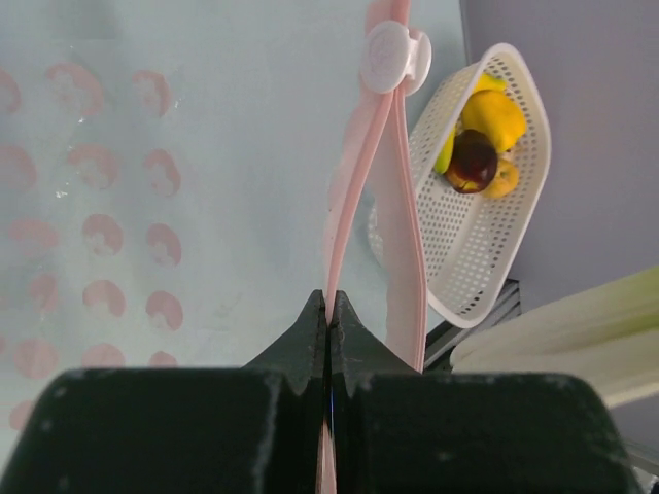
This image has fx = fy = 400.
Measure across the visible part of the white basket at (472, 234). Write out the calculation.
Physical span ≈ 30.8 cm
Edge pixels: (469, 66), (499, 292)
Span in the image = √((499 − 469)² + (292 − 66)²) = 228 px
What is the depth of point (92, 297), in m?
0.295
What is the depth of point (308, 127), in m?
0.424
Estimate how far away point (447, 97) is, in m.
0.512
